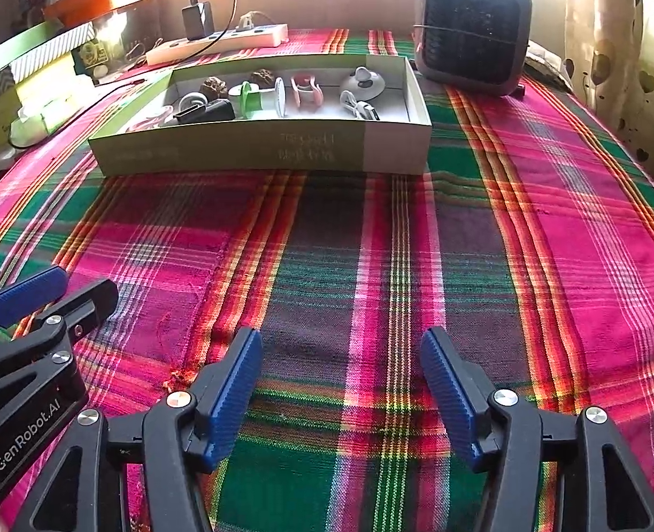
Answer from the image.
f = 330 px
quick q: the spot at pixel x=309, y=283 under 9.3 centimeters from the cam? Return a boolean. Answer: False
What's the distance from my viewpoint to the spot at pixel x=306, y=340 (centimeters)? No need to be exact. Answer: 13 centimeters or so.
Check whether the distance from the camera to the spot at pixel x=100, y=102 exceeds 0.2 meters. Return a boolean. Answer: True
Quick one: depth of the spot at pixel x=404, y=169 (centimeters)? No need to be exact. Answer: That's 19 centimeters.
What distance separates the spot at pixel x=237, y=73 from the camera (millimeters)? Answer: It's roughly 274 millimeters from the lens.
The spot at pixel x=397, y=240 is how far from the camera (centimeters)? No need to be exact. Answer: Somewhere near 16 centimeters.
